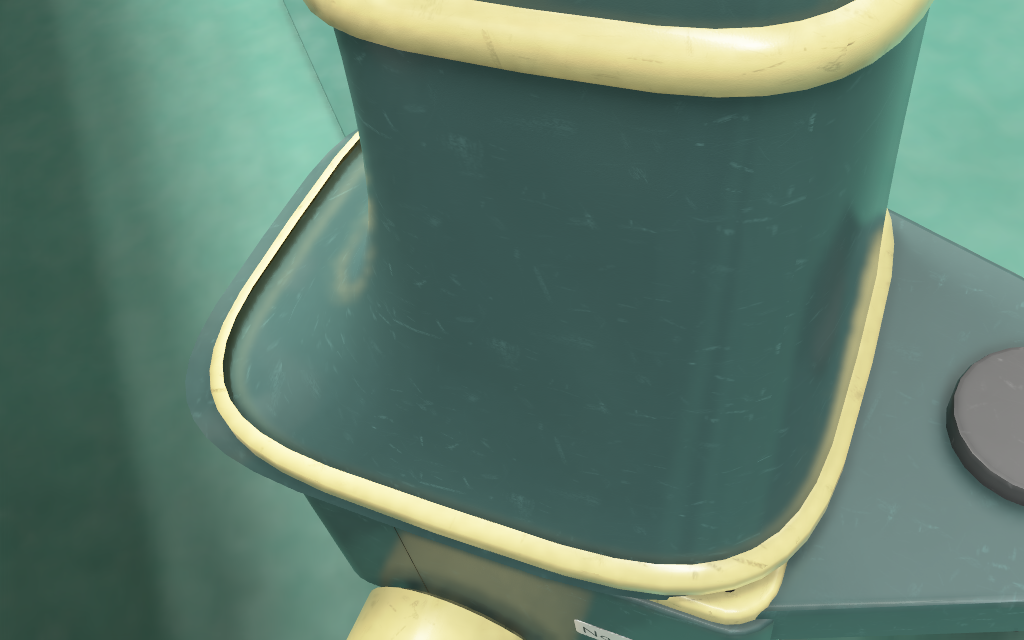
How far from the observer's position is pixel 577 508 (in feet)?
1.632

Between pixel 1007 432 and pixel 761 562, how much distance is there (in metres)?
0.162

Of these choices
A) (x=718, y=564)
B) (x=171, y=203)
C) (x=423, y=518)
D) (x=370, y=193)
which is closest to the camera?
(x=370, y=193)

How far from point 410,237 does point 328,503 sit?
0.865 ft

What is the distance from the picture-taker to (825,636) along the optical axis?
54.0cm

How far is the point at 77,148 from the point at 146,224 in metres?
0.187

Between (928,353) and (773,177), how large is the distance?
33.7 centimetres

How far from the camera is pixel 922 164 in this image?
1011 mm

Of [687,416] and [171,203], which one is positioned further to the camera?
[171,203]

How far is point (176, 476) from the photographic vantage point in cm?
90.4

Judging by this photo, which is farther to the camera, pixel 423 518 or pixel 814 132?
pixel 423 518

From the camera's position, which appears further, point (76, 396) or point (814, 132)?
point (76, 396)

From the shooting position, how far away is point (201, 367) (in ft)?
2.138

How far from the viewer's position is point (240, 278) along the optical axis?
2.296 ft

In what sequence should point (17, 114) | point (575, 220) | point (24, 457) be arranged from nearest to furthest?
point (575, 220) → point (24, 457) → point (17, 114)

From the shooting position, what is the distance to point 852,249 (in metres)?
0.377

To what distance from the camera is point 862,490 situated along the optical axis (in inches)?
21.52

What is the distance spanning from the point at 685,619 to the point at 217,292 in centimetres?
67.6

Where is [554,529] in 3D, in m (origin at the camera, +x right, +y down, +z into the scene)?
(0.022, 0.110, 0.516)

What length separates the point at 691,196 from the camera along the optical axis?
0.319 meters

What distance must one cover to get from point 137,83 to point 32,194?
207 millimetres

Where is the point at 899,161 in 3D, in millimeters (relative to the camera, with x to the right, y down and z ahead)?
(402, -164, 1018)

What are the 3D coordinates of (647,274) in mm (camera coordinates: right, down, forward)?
(49, -17, 357)
